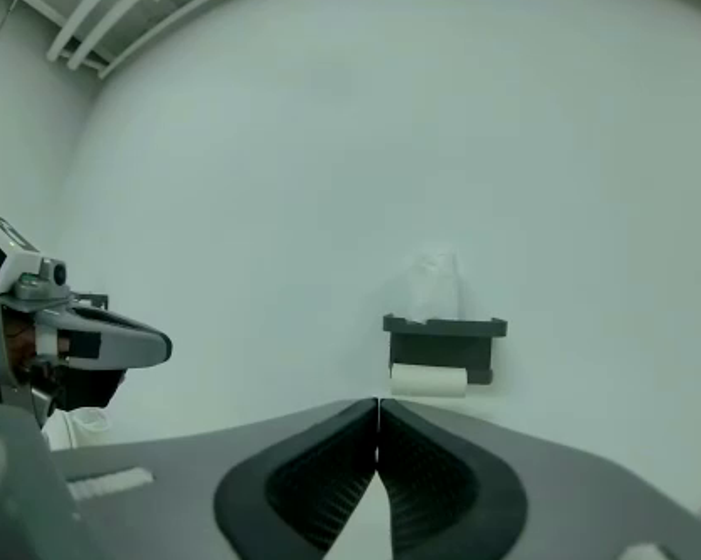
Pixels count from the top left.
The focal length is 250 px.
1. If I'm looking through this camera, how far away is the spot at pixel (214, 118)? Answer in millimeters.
It's roughly 611 mm from the lens.
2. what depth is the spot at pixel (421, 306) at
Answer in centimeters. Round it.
It's roughly 34 cm from the lens.
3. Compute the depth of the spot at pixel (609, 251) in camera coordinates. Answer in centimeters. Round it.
I'd estimate 29 cm.
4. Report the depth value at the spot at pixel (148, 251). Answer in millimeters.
Roughly 640 mm.
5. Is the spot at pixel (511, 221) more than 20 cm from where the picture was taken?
Yes.
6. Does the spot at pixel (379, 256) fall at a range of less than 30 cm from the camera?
No.
